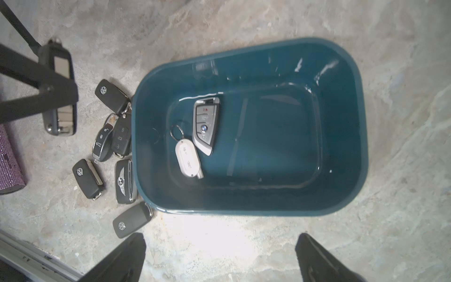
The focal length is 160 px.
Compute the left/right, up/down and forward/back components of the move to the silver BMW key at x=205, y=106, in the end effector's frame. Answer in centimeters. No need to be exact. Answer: Left by 2 cm, up by 3 cm, forward by 17 cm
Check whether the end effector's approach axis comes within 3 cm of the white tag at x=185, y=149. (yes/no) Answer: No
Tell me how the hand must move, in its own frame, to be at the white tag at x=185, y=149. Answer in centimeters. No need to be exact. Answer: Left by 5 cm, down by 2 cm, forward by 15 cm
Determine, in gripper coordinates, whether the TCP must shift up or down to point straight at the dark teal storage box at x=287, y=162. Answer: Down
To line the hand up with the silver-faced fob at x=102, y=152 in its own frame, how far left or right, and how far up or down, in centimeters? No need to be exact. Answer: Left by 20 cm, down by 4 cm
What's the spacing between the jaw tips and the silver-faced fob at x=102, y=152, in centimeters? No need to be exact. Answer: 27 cm
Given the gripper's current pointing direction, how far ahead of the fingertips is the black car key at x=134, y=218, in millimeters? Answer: 114 mm
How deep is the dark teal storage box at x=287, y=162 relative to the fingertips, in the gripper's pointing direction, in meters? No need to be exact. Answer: 0.12 m
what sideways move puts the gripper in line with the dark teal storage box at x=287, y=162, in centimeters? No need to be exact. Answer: Right by 9 cm
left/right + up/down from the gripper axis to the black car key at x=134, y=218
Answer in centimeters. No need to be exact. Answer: Left by 14 cm, down by 12 cm
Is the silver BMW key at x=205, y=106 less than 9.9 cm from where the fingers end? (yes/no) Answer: No
